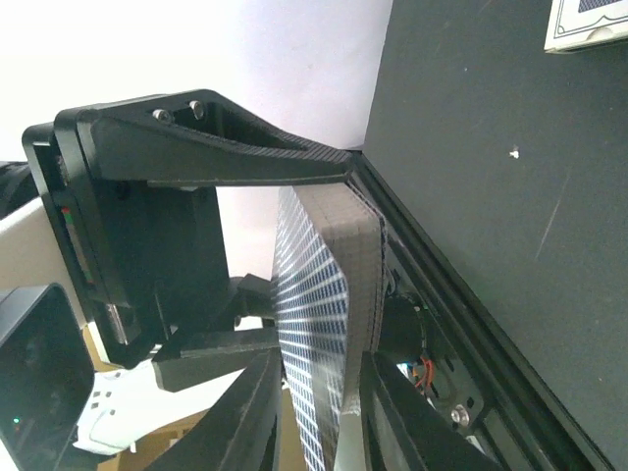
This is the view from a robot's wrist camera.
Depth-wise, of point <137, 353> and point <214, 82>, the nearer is point <137, 353>.
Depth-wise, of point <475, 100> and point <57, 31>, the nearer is point <475, 100>.
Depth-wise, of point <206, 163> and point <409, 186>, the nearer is point <206, 163>.
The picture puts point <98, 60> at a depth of forty-six centimetres.
